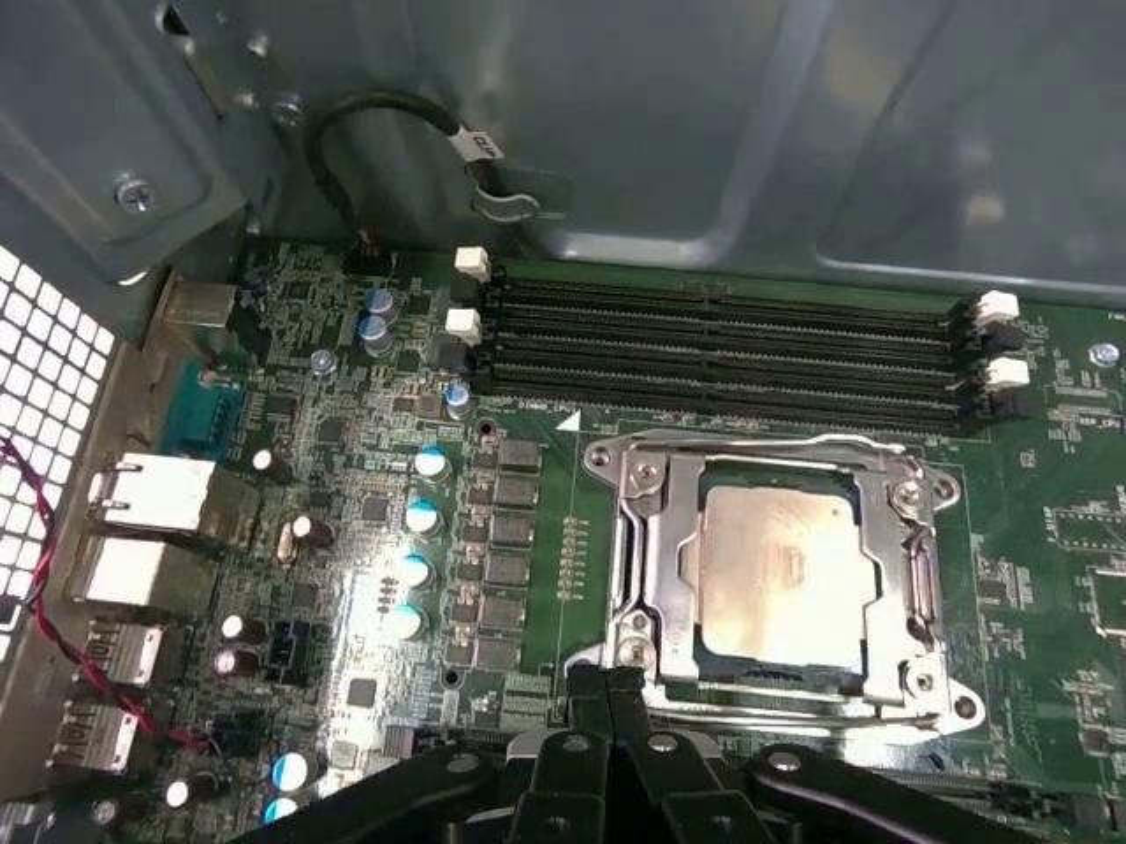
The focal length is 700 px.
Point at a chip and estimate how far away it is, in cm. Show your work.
Position in the image: (498, 654)
Endpoints: (475, 654), (519, 654)
Size in the image = 519 − 475 = 44 px
Physical size ≈ 1.1 cm
Distance from the camera = focal length × physical size ÷ size in the image = 700 × 1.1 ÷ 44 = 17.5 cm
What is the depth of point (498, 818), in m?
0.104
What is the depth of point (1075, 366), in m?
0.203
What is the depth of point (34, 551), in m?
0.143
